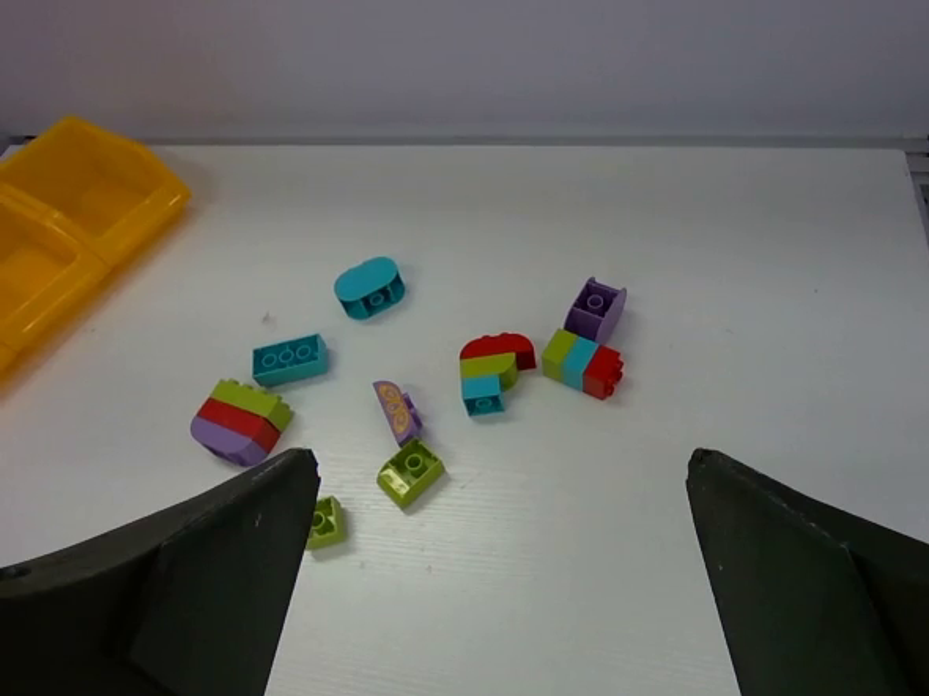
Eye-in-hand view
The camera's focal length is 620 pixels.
The horizontal direction the purple brick @ 229,444 must move in the image to reach the purple lego @ 595,310 is right.
Considering only the image's vertical axis, the way the purple brick @ 229,444 lies from the purple lego @ 595,310 is down.
